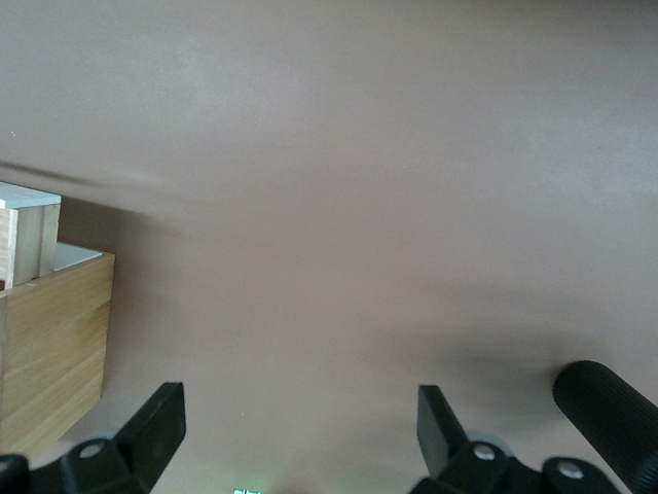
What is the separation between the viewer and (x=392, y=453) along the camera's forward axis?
648mm

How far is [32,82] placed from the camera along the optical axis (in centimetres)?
55.2

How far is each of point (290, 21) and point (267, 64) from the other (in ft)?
0.203

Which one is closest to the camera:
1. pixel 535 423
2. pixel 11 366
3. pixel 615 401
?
pixel 11 366

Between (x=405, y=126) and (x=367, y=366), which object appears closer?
(x=405, y=126)

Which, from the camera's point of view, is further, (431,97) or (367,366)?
(367,366)

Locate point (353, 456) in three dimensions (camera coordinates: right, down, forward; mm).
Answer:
(35, 343, 652)

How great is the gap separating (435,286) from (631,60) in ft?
1.273

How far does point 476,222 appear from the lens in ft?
1.849

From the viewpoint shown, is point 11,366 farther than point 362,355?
No

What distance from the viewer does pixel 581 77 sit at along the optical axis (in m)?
0.517

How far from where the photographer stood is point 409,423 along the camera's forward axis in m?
0.635

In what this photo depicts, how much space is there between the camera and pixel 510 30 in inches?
20.06

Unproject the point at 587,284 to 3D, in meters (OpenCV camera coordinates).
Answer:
(0.373, 0.052, 0.574)

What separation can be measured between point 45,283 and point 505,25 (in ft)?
2.138

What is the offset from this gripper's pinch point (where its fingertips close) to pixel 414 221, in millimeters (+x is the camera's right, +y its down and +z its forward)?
(129, -98, 404)

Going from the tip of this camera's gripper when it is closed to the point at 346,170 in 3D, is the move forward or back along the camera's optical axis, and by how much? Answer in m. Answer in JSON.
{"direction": "forward", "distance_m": 0.393}

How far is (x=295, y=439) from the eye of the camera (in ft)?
2.137

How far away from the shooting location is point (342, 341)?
61.1 centimetres

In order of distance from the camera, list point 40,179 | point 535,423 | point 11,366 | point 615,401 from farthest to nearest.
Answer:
point 535,423
point 40,179
point 615,401
point 11,366

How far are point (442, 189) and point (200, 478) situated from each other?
2.030 feet

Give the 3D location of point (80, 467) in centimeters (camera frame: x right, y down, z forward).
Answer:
(-6.3, 5.5, 9.9)

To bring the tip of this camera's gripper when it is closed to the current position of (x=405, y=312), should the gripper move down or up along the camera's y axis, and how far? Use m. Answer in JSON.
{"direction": "down", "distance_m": 0.036}

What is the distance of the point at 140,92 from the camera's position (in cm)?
54.8

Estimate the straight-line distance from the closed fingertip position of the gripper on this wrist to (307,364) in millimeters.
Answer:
476

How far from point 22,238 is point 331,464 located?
1.805ft

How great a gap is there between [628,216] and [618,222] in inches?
0.60
